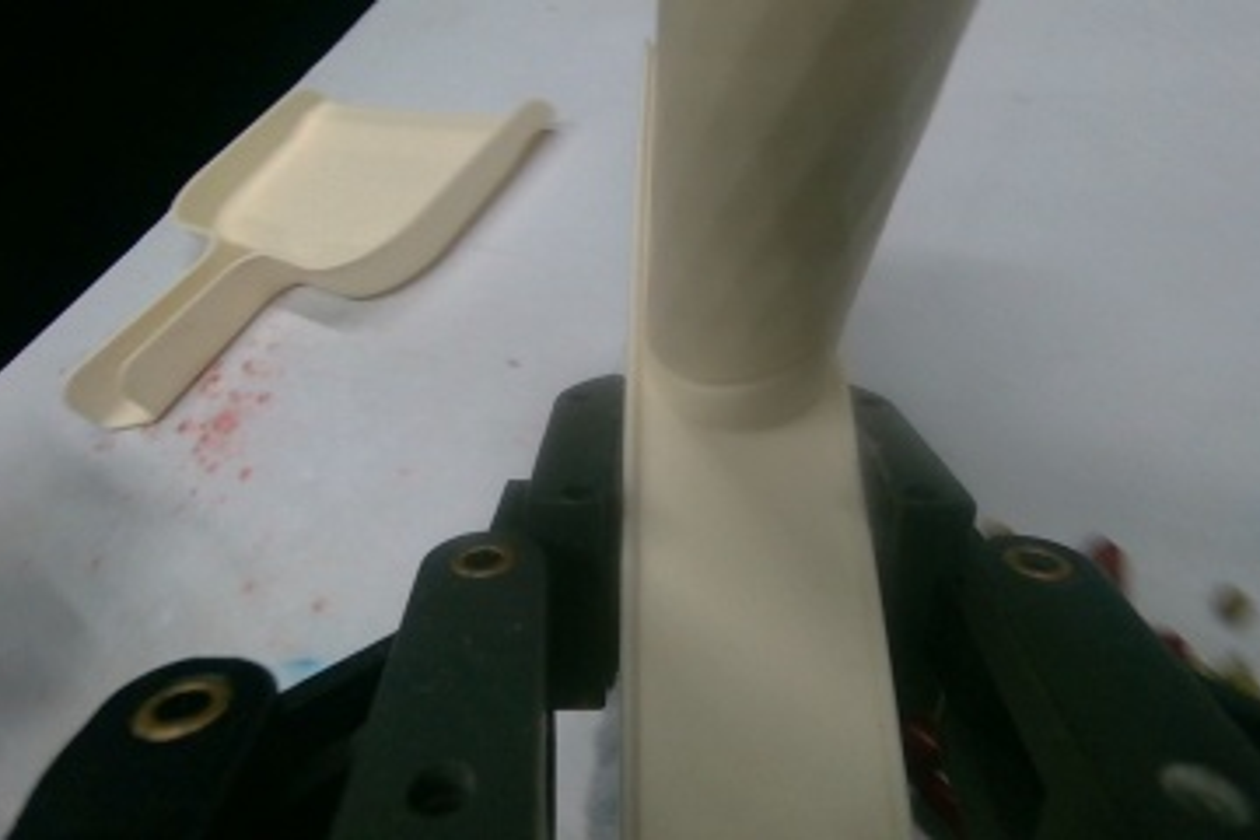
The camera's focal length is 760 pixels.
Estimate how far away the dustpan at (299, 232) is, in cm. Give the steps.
Real span ~ 18.3 cm
Opposite edges: (88, 417), (436, 113)
Apparent span = sqrt((436 - 88)**2 + (417 - 113)**2) = 462 px
Depth = focal length * real span / apparent span = 760 * 18.3 / 462 = 30.1 cm
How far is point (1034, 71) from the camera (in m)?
0.213
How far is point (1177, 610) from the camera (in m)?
0.126
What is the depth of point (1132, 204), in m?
0.176
